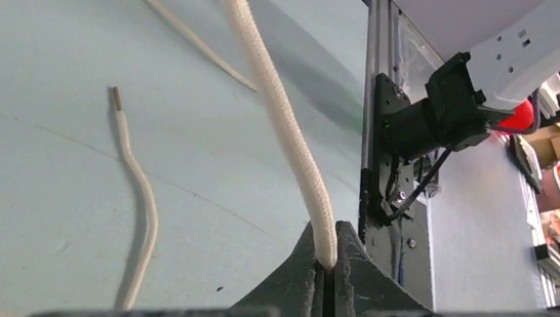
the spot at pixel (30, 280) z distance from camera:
241 mm
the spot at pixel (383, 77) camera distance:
586 mm
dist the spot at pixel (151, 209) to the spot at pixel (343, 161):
229 mm
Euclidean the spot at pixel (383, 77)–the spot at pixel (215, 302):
394 mm
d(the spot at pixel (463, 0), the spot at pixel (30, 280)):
724 mm
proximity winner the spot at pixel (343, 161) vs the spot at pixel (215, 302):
The spot at pixel (215, 302)
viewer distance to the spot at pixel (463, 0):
716 mm
